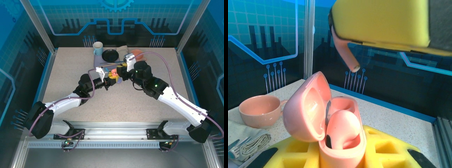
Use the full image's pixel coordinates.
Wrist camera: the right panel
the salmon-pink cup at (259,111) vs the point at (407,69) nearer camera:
salmon-pink cup at (259,111)
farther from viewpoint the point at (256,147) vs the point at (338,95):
point at (338,95)
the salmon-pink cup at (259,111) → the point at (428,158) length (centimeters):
56.8
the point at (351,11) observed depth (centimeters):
5.6
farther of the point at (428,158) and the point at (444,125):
point at (444,125)
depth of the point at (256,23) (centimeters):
51.8
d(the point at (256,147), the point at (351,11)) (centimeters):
40.1
